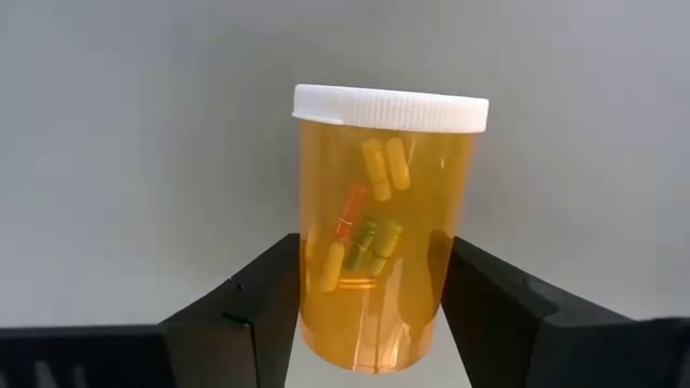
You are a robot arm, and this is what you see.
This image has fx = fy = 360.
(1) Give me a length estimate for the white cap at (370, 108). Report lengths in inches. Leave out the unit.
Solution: 1.7
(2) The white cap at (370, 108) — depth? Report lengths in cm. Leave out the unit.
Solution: 7.1
